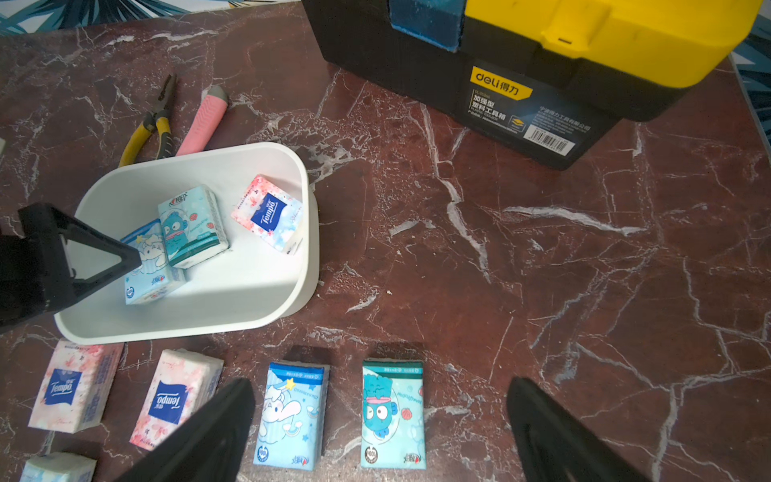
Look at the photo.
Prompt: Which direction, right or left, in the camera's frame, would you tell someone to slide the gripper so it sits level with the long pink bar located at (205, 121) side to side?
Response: left

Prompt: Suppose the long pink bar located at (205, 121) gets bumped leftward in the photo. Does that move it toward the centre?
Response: no

